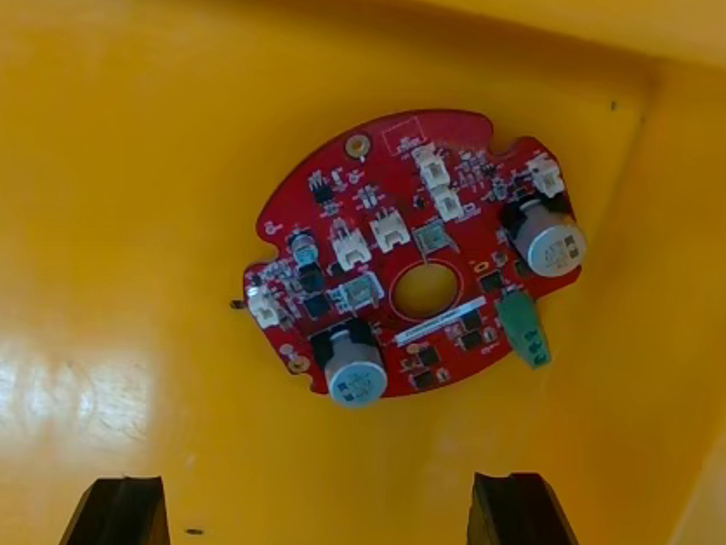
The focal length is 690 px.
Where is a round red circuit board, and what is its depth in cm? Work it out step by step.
Position in the image: (421, 254)
Edges: (244, 290), (574, 216)
Size in the image = sqrt((574 - 244)^2 + (290 - 216)^2) = 338 px
Real size: about 8.8 cm
Distance from the camera = focal length * real size / size in the image = 690 * 8.8 / 338 = 18.0 cm
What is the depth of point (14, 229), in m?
0.186
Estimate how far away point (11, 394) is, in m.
0.202
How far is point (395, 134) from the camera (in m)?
0.170
